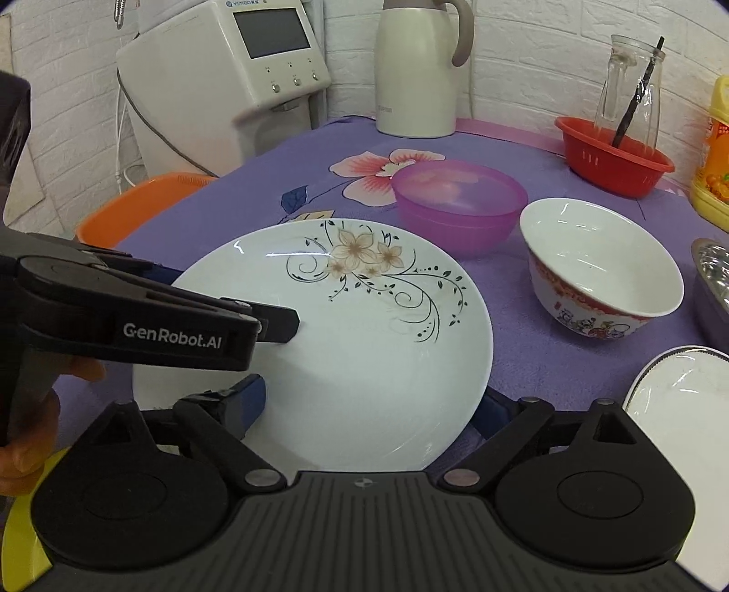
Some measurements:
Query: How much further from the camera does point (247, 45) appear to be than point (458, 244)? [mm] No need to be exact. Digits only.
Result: 181
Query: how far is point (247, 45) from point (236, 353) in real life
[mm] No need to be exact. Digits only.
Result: 522
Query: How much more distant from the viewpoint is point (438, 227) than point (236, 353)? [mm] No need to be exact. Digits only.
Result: 106
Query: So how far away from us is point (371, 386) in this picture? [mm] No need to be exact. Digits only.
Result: 145
